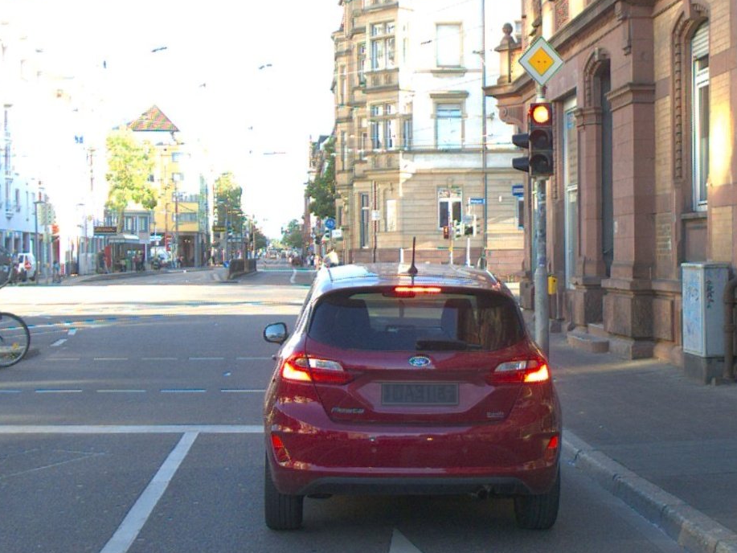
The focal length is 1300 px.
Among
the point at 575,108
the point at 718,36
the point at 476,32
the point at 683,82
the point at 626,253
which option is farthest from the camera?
the point at 476,32

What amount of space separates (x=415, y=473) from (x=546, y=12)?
17355mm

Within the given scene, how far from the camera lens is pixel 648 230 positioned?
1727cm

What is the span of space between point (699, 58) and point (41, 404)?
29.2ft

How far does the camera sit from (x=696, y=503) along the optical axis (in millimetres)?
7688

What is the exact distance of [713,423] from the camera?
10.9 m

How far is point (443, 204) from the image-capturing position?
216ft

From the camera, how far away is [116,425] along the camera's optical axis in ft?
39.3

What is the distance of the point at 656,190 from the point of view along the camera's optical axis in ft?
56.6

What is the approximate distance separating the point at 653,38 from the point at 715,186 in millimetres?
3105

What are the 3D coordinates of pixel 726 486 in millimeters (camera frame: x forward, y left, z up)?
(8176, -2280, -1279)

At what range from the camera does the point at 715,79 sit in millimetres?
14794

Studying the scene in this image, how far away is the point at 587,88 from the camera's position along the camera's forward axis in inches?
791

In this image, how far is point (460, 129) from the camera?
6550 cm

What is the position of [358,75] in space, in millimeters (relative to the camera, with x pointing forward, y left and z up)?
(72396, 524, 10700)

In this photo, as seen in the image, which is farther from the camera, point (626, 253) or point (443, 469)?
point (626, 253)

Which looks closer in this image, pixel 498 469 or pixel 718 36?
pixel 498 469

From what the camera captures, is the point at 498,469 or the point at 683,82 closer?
the point at 498,469

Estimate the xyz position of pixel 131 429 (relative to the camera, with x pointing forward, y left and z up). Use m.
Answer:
(11.70, 2.10, -1.29)

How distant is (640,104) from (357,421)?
1133cm

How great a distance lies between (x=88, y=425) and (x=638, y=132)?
8721mm

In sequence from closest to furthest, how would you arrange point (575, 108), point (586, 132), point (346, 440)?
point (346, 440) < point (586, 132) < point (575, 108)

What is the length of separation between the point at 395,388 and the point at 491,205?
58.7 meters
